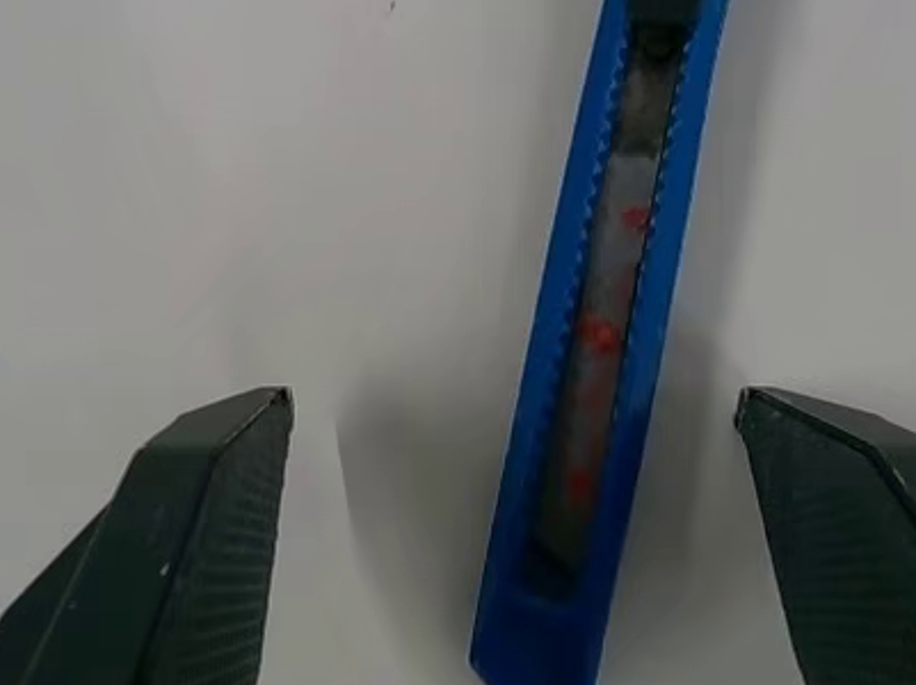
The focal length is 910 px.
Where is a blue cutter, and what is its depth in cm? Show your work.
Position in the image: (592, 361)
Opposite edges: (550, 237), (678, 263)
Size in the image = √((678 − 550)² + (263 − 237)²) = 131 px
Real size ≈ 1.5 cm
Depth = focal length × real size ÷ size in the image = 910 × 1.5 ÷ 131 = 10.4 cm
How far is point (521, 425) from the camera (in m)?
0.107
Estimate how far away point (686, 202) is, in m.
0.106
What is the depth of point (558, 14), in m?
0.123
